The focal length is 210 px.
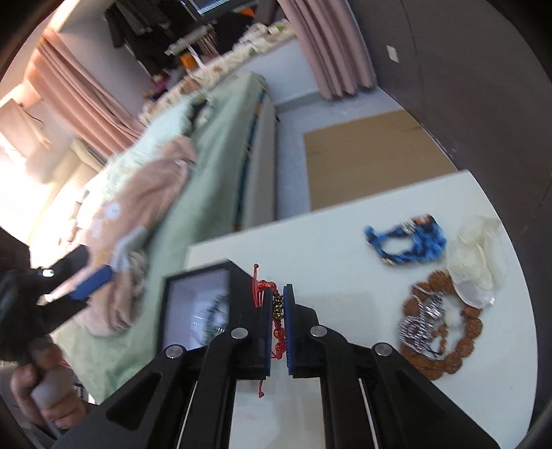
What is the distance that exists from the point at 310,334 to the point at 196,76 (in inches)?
70.41

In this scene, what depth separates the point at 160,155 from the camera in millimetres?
534

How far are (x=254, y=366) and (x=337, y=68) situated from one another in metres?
1.574

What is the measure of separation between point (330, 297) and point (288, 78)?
160.8cm

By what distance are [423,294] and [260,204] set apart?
59.6 centimetres

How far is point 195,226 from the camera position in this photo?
0.396 metres

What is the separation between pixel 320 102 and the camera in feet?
4.483

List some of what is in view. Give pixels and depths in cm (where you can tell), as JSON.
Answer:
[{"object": "red beaded bracelet", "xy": [277, 331]}, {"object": "brown bead strand", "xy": [458, 352]}, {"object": "blue bracelet", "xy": [407, 242]}, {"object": "white table", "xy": [345, 235], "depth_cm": 22.9}, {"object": "white pouch", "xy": [477, 255]}, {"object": "black jewelry box", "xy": [238, 276], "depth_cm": 21.3}]

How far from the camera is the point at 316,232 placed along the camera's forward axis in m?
0.249

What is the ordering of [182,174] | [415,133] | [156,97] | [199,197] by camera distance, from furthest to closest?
[156,97], [415,133], [182,174], [199,197]

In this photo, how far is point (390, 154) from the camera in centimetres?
82.0

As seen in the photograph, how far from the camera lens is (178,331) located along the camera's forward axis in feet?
0.740

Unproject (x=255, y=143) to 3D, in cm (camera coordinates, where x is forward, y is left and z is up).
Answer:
(82.0, 8.4, 38.7)

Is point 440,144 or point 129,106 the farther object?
point 129,106

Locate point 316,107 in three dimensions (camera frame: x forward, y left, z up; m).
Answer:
(1.338, -0.304, 0.952)

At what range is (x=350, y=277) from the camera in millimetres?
203

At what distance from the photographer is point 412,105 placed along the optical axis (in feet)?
2.655

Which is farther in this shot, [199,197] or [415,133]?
[415,133]
